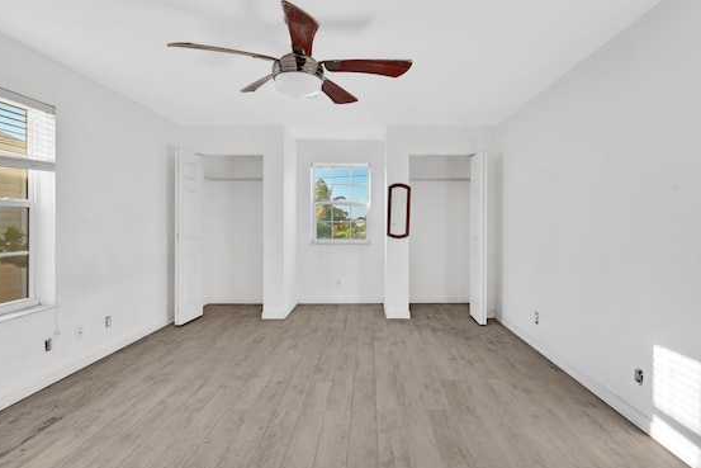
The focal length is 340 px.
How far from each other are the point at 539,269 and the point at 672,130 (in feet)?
5.88

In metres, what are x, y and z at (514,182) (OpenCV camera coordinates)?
(1.94, -0.62, 3.96)

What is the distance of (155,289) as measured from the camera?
4.16 meters

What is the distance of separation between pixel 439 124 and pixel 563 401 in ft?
11.1

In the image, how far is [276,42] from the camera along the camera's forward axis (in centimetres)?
251

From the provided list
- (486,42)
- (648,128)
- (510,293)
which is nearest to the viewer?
(648,128)

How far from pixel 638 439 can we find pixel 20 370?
4139mm

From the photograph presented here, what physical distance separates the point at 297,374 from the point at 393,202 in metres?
2.63

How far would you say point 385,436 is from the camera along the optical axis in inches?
81.8

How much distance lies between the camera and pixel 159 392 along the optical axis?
8.87 ft

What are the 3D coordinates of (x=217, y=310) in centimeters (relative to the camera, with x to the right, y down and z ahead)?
(-192, 110, 511)

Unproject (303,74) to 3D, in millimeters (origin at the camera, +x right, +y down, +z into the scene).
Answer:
(-279, -975, 2096)

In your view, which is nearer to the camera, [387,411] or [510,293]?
[387,411]

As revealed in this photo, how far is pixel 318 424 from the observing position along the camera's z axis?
2.23m

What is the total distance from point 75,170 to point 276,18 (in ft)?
7.37

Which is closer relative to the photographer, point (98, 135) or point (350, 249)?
point (98, 135)

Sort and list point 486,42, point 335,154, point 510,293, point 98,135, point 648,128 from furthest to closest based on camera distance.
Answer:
point 335,154
point 510,293
point 98,135
point 486,42
point 648,128

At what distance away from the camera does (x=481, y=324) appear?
4.23 meters

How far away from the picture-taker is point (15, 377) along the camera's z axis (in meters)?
2.57

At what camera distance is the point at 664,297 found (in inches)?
75.3

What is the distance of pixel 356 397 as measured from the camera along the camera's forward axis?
255 centimetres

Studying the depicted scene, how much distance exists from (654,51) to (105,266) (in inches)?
182

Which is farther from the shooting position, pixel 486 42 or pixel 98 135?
pixel 98 135
